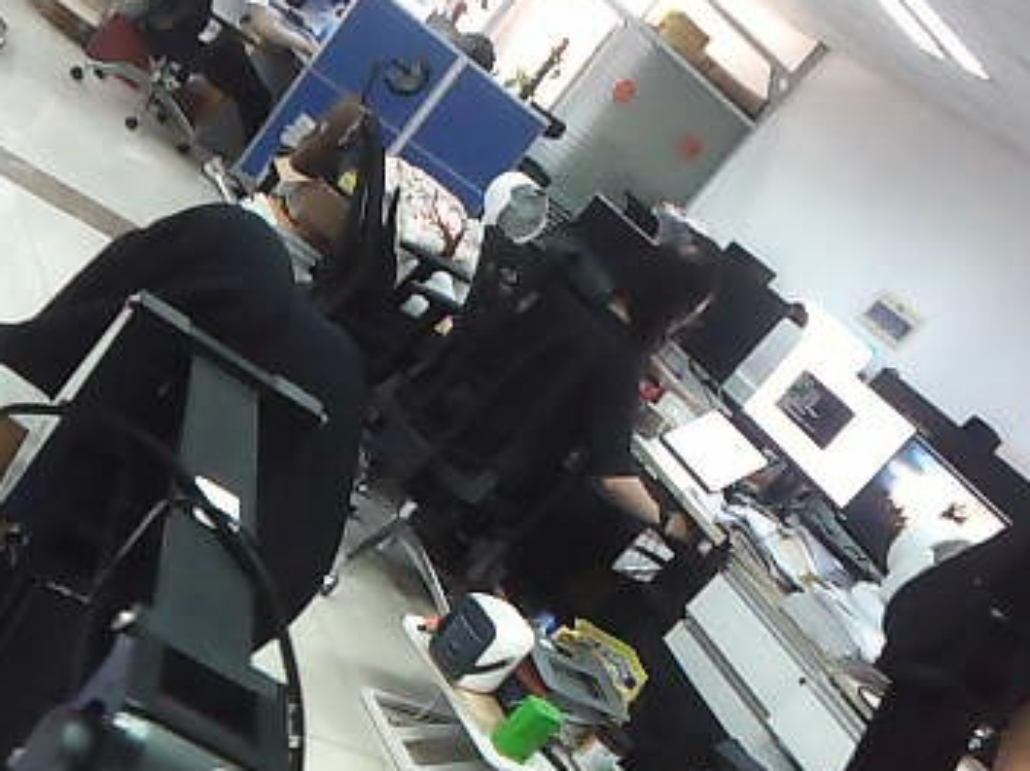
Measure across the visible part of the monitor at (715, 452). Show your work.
True span ≈ 23.0 cm
Opposite edges: (689, 424), (739, 477)
Apparent span = sqrt((739 - 689)^2 + (477 - 424)^2) = 73 px
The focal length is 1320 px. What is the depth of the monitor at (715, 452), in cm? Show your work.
Depth = focal length * true span / apparent span = 1320 * 23.0 / 73 = 415.9 cm
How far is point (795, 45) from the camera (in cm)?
680.6
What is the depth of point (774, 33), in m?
6.83
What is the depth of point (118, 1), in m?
6.47
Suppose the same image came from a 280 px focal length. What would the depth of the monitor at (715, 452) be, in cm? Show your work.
Depth = focal length * true span / apparent span = 280 * 23.0 / 73 = 88.2 cm
